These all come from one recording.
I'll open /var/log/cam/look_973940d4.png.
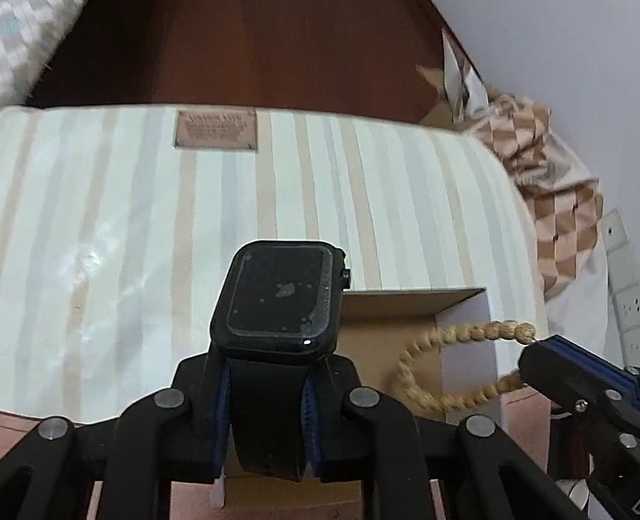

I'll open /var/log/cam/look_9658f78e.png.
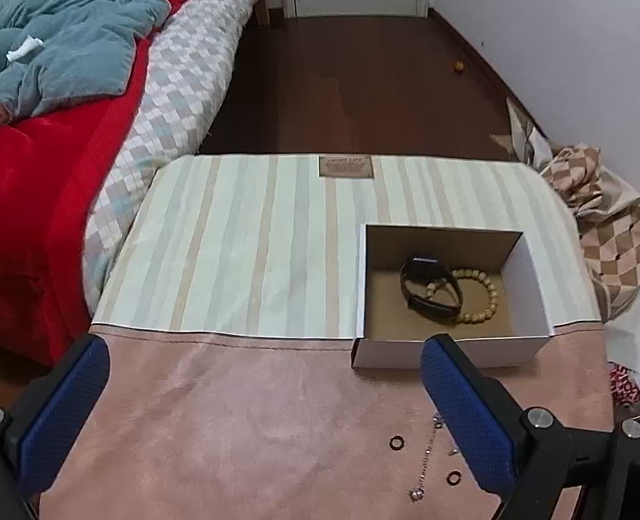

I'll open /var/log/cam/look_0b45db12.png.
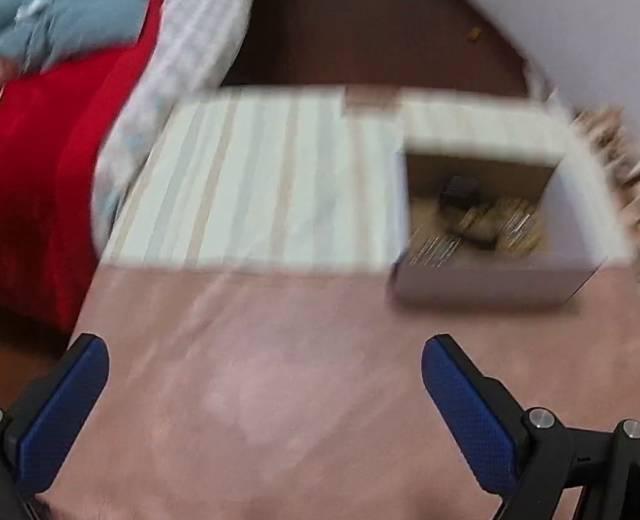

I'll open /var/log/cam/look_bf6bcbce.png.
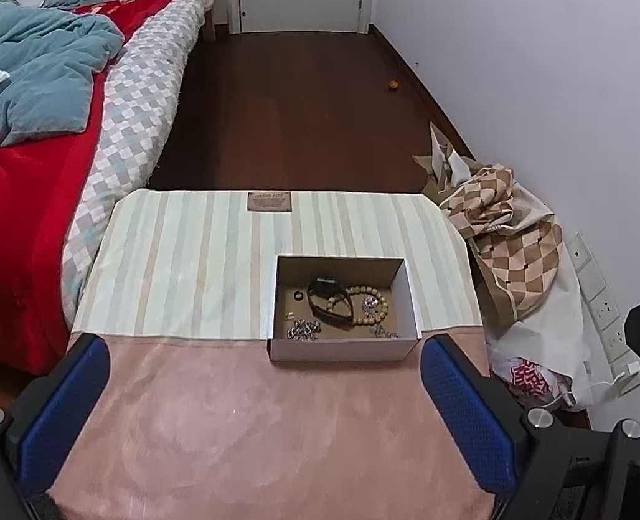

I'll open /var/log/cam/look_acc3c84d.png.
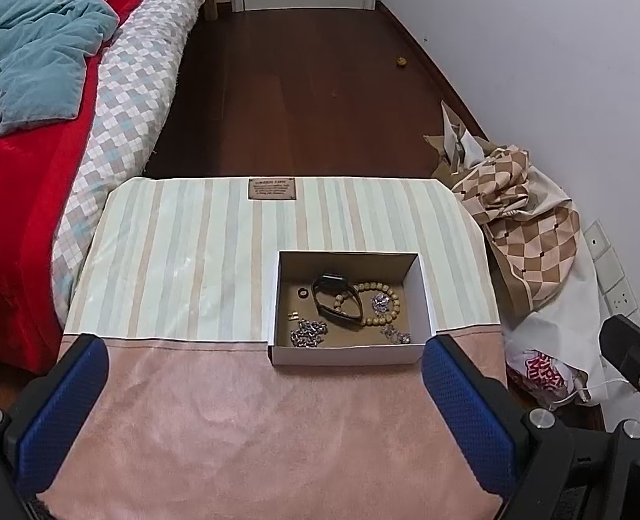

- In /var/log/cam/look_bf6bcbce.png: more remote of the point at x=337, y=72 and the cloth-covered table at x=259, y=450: point at x=337, y=72
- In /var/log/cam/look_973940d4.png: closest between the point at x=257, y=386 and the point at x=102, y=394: point at x=257, y=386
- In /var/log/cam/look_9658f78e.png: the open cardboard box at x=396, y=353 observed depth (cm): 32.0
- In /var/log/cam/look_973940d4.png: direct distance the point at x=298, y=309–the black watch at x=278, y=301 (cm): 0.6
